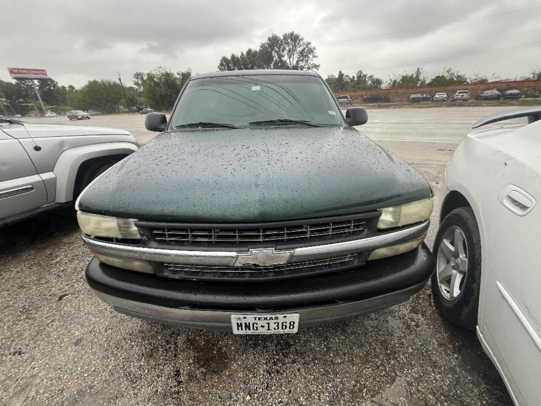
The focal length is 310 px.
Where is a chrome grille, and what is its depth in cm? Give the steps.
Pixel: (259, 233)
Opposite edges: (154, 237), (363, 228)
Size in pixels = √((363 - 154)² + (237 - 228)²) = 209 px
Actual size ≈ 100.6 cm
Depth = focal length × actual size / size in pixels = 310 × 100.6 / 209 = 149.2 cm
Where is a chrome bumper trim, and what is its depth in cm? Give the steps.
Pixel: (233, 255)
Opposite edges: (93, 249), (426, 231)
Size in pixels = √((426 - 93)² + (249 - 231)²) = 333 px
Actual size ≈ 161.3 cm
Depth = focal length × actual size / size in pixels = 310 × 161.3 / 333 = 150.2 cm
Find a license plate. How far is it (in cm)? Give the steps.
Pixel: (264, 323)
Opposite edges: (231, 324), (298, 323)
Size in pixels = √((298 - 231)² + (324 - 323)²) = 67 px
Actual size ≈ 33.4 cm
Depth = focal length × actual size / size in pixels = 310 × 33.4 / 67 = 154.5 cm
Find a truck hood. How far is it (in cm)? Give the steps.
Pixel: (254, 176)
Opposite edges: (81, 195), (414, 170)
Size in pixels = √((414 - 81)² + (195 - 170)²) = 334 px
Actual size ≈ 172.6 cm
Depth = focal length × actual size / size in pixels = 310 × 172.6 / 334 = 160.2 cm
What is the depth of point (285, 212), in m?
1.42
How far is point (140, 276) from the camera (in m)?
1.61
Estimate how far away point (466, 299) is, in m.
1.75
